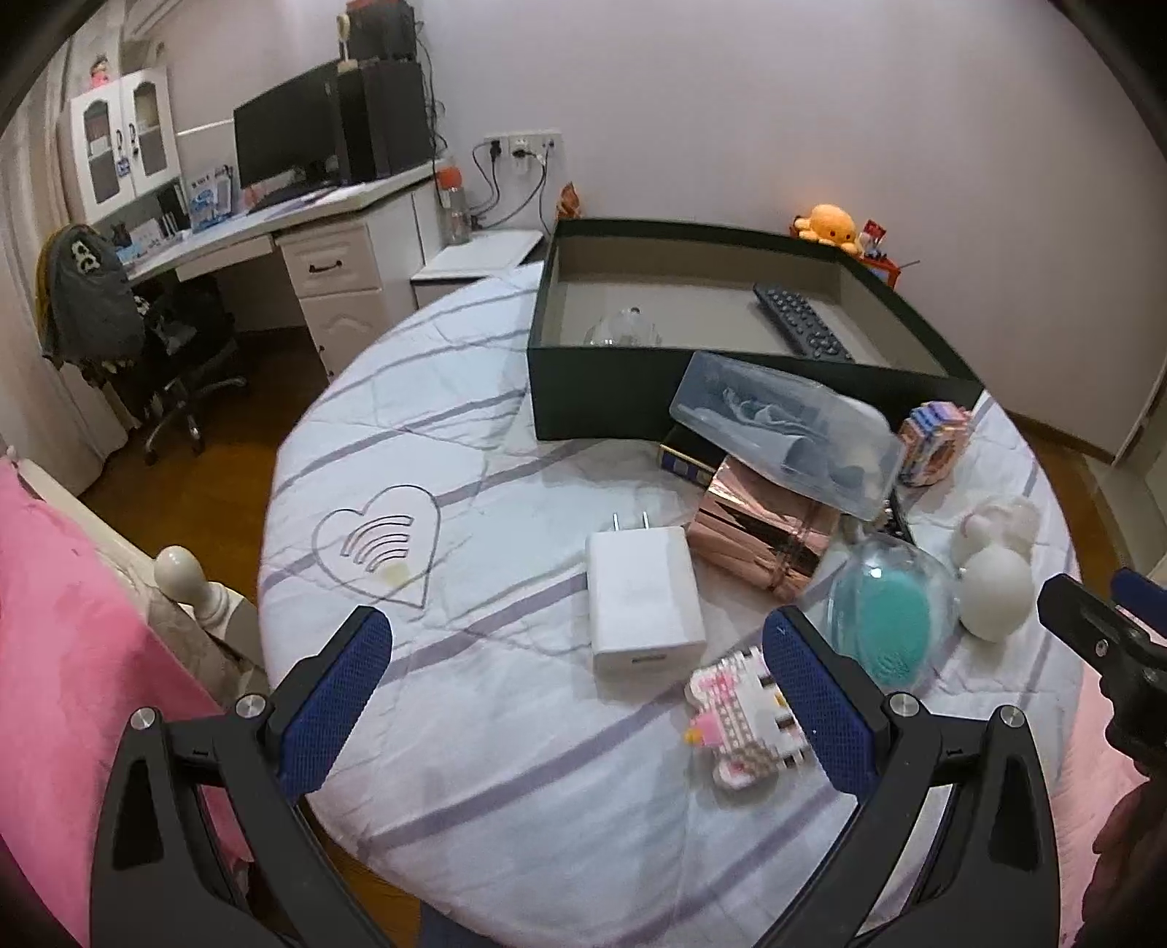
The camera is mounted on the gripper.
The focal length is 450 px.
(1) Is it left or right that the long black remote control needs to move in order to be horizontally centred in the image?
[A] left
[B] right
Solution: A
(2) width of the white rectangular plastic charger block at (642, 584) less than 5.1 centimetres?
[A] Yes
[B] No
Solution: A
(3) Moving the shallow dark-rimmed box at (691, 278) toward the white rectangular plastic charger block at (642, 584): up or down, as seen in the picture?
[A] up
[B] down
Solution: B
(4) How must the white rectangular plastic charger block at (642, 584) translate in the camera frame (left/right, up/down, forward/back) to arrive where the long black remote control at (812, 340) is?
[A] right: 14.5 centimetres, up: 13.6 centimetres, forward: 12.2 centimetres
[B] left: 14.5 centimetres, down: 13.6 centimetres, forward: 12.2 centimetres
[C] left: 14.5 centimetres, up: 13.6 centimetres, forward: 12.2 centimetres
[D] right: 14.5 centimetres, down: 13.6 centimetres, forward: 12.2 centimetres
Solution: A
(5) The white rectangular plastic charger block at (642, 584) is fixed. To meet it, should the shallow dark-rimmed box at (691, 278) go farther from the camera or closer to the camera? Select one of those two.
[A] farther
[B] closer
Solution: B
